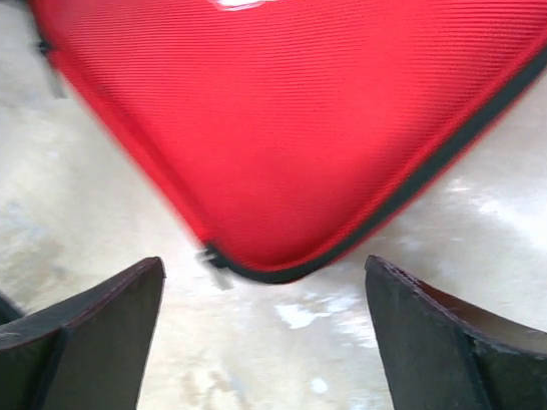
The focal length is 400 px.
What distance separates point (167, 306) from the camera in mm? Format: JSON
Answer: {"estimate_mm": 298}
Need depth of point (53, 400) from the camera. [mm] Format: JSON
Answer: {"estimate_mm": 72}
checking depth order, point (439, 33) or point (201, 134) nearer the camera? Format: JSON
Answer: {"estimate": "point (439, 33)"}
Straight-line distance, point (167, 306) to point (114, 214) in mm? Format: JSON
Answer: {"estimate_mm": 89}
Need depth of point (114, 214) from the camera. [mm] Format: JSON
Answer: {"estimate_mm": 321}
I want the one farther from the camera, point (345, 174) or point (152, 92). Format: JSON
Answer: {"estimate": "point (152, 92)"}
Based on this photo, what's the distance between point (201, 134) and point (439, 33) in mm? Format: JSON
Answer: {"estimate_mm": 118}
